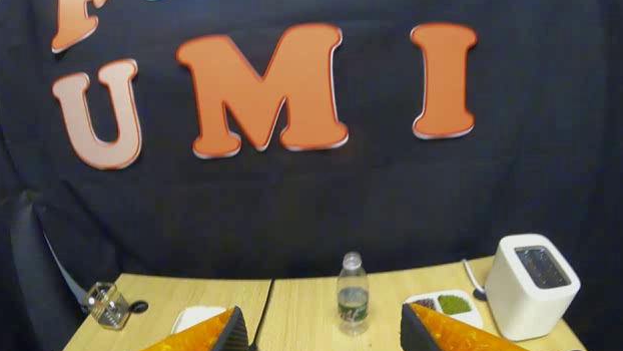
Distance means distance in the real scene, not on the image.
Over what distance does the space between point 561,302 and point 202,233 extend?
0.731 m

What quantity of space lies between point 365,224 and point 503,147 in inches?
14.07

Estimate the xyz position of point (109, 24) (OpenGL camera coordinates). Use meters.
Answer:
(-0.427, 0.357, -0.509)

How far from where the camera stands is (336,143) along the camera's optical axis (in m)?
0.610

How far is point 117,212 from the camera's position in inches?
27.73

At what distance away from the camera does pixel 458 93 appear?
558 mm

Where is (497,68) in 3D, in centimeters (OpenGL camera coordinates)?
(36.7, 23.9, -53.0)

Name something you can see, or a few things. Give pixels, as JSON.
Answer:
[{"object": "white boxy toaster", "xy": [531, 285]}, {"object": "clear plastic water bottle", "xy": [353, 294]}]

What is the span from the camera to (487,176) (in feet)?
2.062

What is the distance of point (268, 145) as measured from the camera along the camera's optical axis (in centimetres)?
61.7

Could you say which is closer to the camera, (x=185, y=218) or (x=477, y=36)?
(x=477, y=36)

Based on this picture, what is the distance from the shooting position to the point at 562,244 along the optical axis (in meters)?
0.650

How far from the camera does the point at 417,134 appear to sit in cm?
59.7

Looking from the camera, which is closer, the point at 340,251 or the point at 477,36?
the point at 477,36

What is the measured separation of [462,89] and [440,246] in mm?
408

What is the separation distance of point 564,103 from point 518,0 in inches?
10.70

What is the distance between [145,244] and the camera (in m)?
0.740
